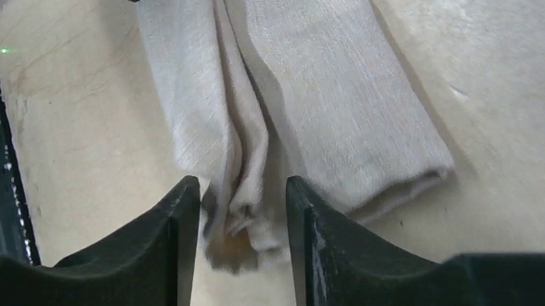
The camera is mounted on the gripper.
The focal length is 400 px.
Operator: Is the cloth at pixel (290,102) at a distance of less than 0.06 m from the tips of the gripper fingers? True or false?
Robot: True
